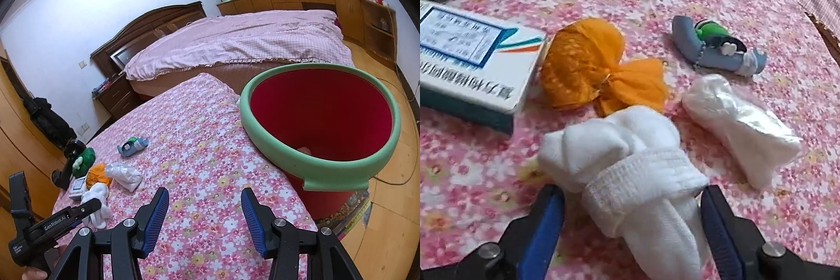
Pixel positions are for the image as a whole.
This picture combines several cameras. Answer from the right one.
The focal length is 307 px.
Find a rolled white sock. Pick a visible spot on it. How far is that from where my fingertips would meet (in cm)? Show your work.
Where the fingertips would meet: at (636, 192), depth ≈ 13.1 cm
Rolled white sock: at (639, 182), depth ≈ 10.1 cm
Forward = object depth - fingertip depth = 10.1 - 13.1 = -3.0 cm
Right of the fingertips ≈ 0.1 cm
Down from the fingertips ≈ -1.1 cm
Distance = √(forward² + right² + down²) = √((-3.0)² + 0.1² + (-1.1)²) = 3.2 cm
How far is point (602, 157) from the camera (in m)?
0.107
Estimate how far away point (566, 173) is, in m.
0.109
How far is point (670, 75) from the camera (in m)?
0.185
